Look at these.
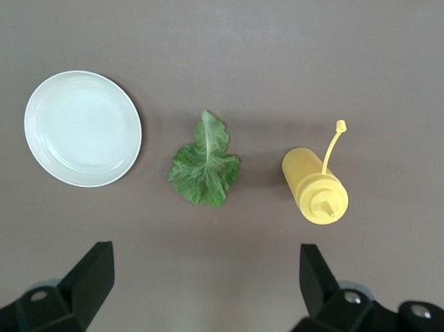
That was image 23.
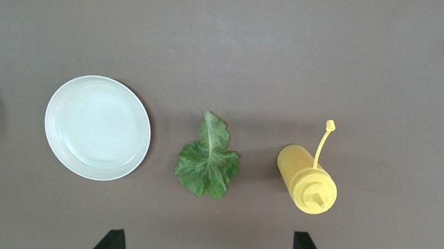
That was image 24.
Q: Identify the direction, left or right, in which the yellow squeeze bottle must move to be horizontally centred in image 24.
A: left
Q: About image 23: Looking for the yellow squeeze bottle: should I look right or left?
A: right
